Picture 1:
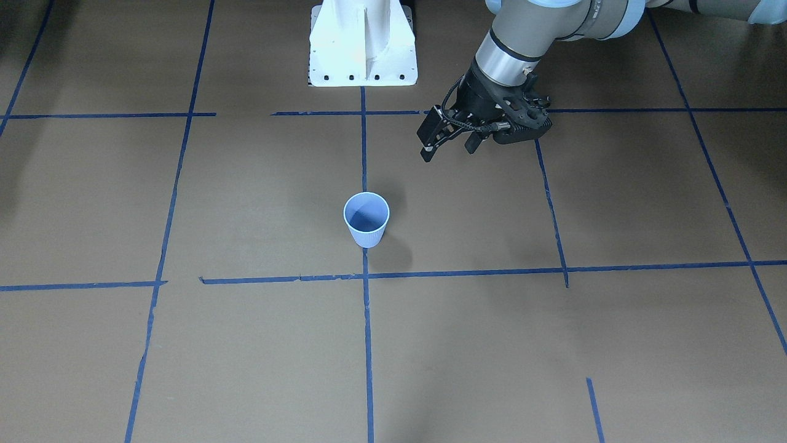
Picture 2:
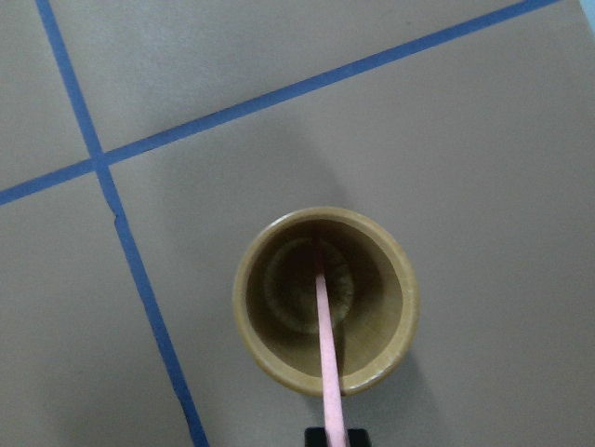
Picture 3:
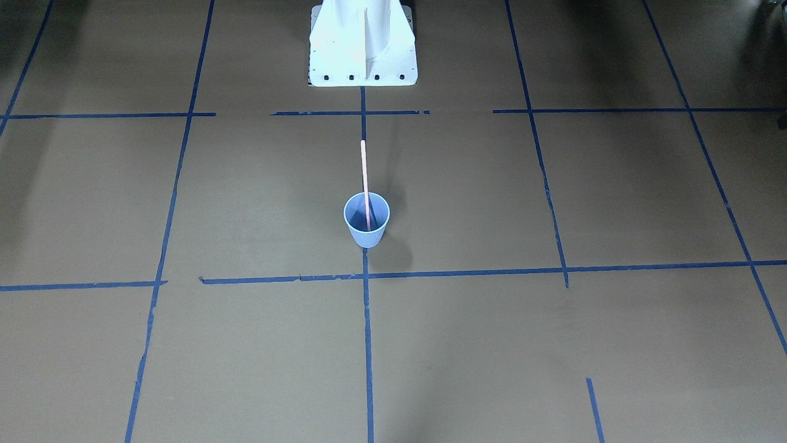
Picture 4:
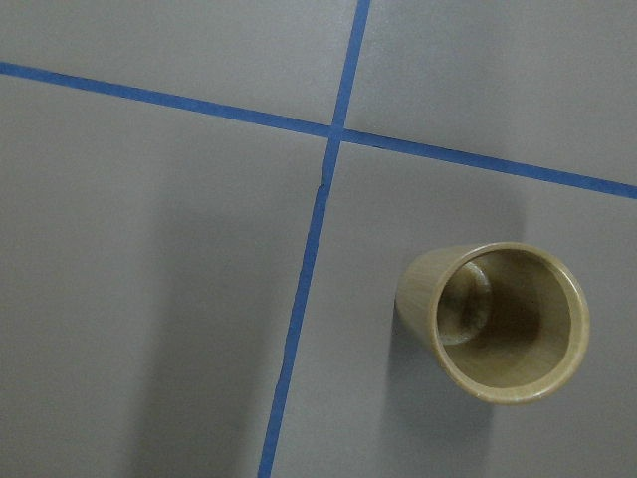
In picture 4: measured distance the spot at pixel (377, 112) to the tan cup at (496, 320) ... 18.6cm.
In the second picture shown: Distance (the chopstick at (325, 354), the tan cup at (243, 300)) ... 4.5cm.
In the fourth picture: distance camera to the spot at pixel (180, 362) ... 36.8cm.
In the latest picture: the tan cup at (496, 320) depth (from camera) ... 34.7cm.
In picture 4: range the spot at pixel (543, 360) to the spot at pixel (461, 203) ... 14.2cm.
